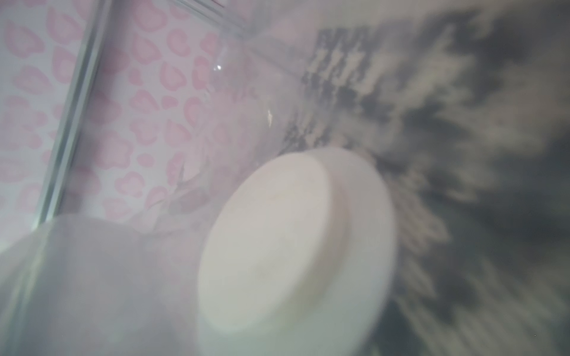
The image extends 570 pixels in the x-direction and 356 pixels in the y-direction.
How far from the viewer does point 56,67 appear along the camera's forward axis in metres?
0.426

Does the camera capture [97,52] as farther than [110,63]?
No

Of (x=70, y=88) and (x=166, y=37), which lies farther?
(x=166, y=37)

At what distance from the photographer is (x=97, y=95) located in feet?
1.500

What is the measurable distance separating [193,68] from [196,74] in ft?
0.045

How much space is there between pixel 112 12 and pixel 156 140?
10.32 inches

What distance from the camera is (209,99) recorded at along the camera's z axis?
557mm

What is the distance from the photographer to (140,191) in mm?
513

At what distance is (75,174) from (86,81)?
19.6 cm

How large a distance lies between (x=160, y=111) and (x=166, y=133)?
0.053 metres

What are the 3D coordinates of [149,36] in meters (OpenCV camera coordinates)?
(-0.319, -0.318, 0.475)

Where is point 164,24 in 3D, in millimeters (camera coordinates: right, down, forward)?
(-287, -348, 482)

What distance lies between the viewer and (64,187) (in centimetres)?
43.7

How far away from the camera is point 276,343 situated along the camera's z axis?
60 mm

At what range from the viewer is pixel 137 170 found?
1.658 feet

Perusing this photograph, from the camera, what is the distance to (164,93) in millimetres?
503

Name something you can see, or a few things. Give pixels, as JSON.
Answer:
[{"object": "round white valve disc", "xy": [277, 246]}]
